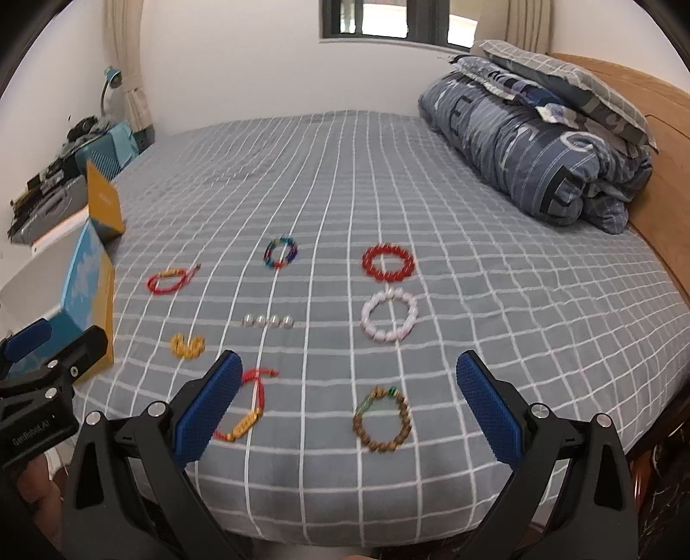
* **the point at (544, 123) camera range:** 0.41 m
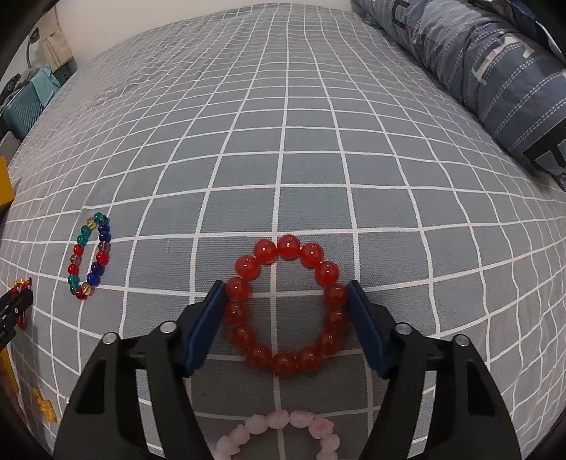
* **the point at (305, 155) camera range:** 0.16 m
